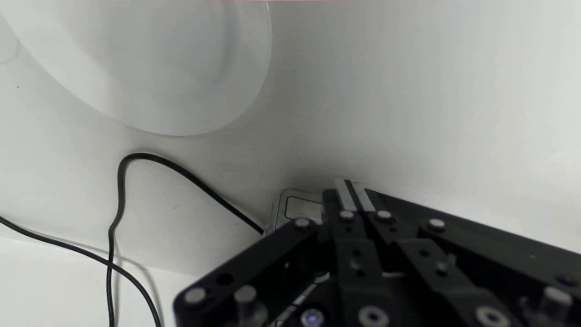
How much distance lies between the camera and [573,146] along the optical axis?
263 mm

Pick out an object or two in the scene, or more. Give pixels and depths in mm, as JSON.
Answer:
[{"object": "plate", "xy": [181, 106], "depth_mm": 272}, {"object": "microwave", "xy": [302, 207], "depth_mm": 306}]

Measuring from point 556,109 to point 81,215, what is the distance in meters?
0.547

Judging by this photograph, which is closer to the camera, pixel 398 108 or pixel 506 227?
pixel 398 108

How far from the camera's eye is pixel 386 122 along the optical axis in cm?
26.6

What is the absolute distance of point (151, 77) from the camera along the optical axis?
25.8 cm

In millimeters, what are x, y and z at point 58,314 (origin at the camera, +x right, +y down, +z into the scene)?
(-337, 225, 461)

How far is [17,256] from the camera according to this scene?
49.8 cm

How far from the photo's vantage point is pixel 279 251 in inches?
4.12

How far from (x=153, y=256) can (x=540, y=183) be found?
20.46 inches

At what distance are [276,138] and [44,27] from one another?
197 mm

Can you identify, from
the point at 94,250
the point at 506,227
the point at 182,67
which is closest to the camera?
the point at 182,67

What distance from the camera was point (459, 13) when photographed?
0.200 m

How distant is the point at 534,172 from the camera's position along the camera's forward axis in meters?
0.288

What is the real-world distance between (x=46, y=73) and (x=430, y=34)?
12.33 inches

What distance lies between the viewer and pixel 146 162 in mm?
340

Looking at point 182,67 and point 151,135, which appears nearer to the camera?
point 182,67

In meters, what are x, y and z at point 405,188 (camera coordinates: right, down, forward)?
(0.124, 0.027, 0.323)
